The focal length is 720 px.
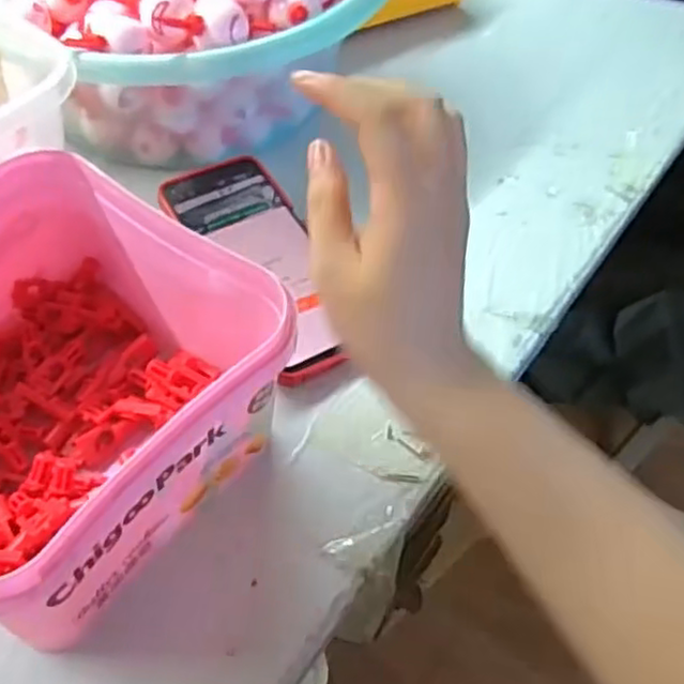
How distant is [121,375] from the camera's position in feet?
1.32

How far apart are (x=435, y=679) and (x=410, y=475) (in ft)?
2.42

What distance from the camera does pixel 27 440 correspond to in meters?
0.37

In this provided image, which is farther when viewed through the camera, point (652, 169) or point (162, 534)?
point (652, 169)

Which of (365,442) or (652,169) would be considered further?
(652,169)

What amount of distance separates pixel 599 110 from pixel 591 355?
26.9cm

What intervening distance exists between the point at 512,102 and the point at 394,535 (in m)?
0.39

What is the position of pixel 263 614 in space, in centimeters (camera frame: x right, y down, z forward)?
(-3.9, 13.5, 34.3)

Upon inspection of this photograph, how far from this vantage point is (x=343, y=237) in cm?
32.4

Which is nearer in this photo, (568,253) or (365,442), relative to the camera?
(365,442)

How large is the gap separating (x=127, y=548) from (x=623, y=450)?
0.81 metres

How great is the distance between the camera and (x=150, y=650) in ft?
1.07

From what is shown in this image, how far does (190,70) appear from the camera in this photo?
44.5cm

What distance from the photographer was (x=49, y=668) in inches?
12.41

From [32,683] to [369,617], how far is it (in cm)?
16.8

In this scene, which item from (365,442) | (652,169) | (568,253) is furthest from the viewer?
(652,169)

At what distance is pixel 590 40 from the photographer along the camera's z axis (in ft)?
2.25

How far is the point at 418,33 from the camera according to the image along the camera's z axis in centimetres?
68.5

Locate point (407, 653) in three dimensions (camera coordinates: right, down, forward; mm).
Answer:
(88, 444, 1022)

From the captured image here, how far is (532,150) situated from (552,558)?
1.152 ft

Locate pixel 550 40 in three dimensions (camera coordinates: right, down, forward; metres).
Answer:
(0.172, -0.257, 0.684)

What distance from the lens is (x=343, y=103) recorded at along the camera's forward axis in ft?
1.03

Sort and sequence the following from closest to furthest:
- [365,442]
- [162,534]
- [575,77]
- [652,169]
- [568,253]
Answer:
[162,534]
[365,442]
[568,253]
[652,169]
[575,77]
